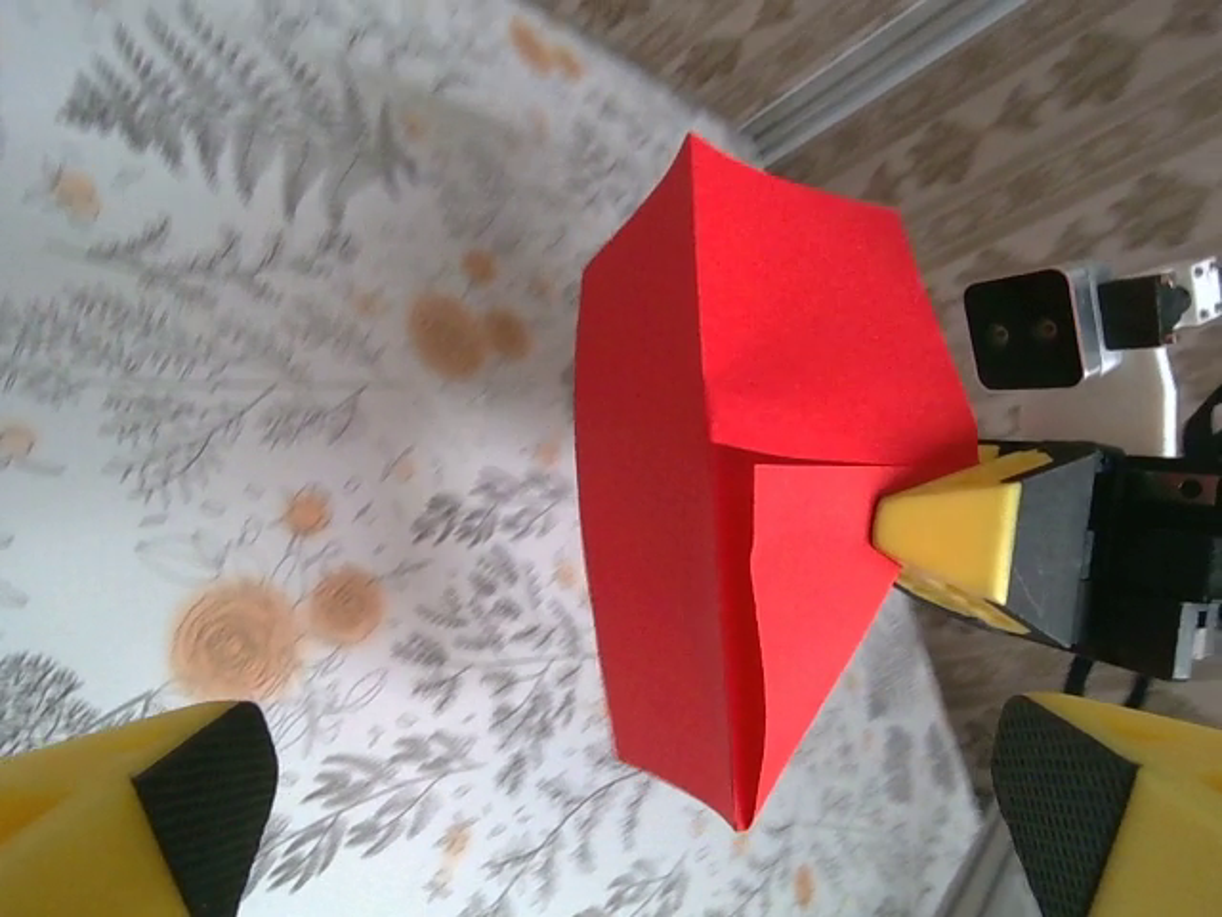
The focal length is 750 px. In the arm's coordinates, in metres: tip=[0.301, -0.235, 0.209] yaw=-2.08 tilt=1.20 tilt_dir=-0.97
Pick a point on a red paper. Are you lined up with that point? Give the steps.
Red paper: at (766, 383)
Where the gripper would land, going straight down: (112, 827)
Offset right in the picture: about 0.081 m
Offset up in the picture: about 0.107 m
Picture right, in the arm's axes = (cos(yaw), sin(yaw)) = (cos(-2.08), sin(-2.08)) = (-0.487, -0.873)
Picture up, in the arm's axes = (-sin(yaw), cos(yaw)) = (0.873, -0.487)
Move = offset right * picture right + offset up * picture up = 0.081 * (-0.487, -0.873) + 0.107 * (0.873, -0.487) = (0.054, -0.123) m
New position = tip + move = (0.301, -0.235) + (0.054, -0.123) = (0.355, -0.358) m
Distance to move = sqrt(0.054^2 + (-0.123)^2) = 0.134 m
Lined up (within 0.02 m)? 0.134 >= 0.02, so no
